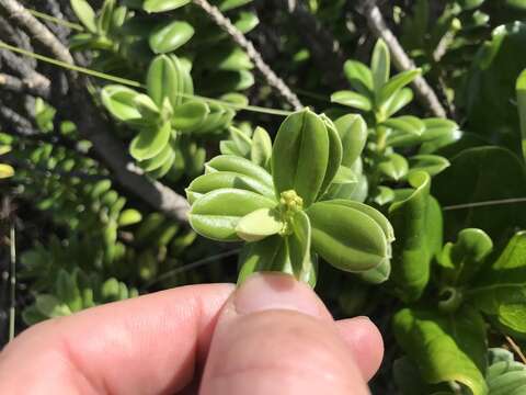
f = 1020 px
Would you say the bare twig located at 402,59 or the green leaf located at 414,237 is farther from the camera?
The bare twig.
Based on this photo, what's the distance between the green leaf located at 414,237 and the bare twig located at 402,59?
6.6 cm.
